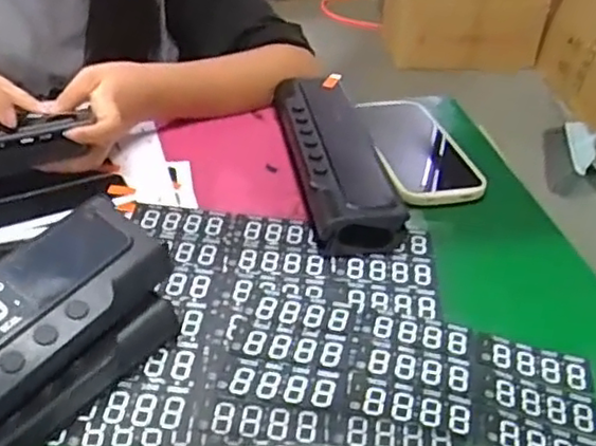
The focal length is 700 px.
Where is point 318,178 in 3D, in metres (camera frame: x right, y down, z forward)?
(0.016, -0.036, 0.560)

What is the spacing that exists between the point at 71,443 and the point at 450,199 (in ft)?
1.21

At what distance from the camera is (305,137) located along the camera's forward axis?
0.61 m

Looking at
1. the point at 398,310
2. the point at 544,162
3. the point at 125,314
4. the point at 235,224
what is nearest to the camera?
the point at 125,314

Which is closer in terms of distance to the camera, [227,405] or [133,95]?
[227,405]

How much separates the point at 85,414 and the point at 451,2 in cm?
225.7

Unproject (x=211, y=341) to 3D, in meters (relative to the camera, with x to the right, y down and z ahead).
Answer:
(-0.057, 0.078, 0.460)

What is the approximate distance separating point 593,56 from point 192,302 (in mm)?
2209

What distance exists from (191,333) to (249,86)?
317 mm

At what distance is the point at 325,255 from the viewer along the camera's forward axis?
1.742ft

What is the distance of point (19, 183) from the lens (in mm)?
564

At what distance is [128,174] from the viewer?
59.5cm

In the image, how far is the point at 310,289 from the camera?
505mm

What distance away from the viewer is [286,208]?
58.4cm

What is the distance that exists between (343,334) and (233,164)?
0.732 feet

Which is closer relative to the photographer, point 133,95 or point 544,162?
point 133,95

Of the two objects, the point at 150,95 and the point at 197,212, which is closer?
the point at 197,212

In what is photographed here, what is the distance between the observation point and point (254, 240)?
544 millimetres

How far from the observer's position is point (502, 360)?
46.7cm

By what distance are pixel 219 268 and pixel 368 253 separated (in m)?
0.12

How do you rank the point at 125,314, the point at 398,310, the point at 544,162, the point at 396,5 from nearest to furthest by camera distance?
the point at 125,314
the point at 398,310
the point at 544,162
the point at 396,5

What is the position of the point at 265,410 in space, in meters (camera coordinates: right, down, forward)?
(-0.020, 0.115, 0.428)

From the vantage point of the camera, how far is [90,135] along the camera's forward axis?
55.1cm
